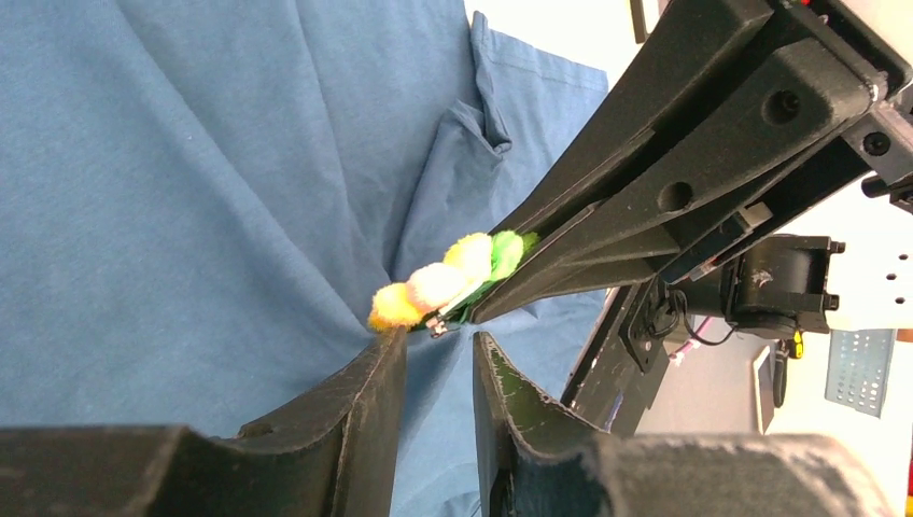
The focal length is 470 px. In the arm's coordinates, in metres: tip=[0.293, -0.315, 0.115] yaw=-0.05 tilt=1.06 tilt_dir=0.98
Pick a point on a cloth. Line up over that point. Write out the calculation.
Cloth: pixel (257, 151)
Spot straight below the gripper: (417, 333)
Offset right in the picture ≈ -0.025 m
Offset up in the picture ≈ 0.072 m
Picture right, in the arm's axes = (cos(yaw), sin(yaw)) = (cos(-0.05), sin(-0.05)) = (0.999, -0.050)
Picture up, in the arm's axes = (-sin(yaw), cos(yaw)) = (0.050, 0.999)
Move = offset right × picture right + offset up × picture up = -0.025 × (0.999, -0.050) + 0.072 × (0.050, 0.999) = (-0.021, 0.073) m
Goal = tip + move = (0.293, -0.315) + (-0.021, 0.073) = (0.272, -0.242) m
Distance to move = √((-0.021)² + 0.073²) = 0.076 m
Lined up already (within 0.02 m)? 0.076 ≥ 0.02, so no
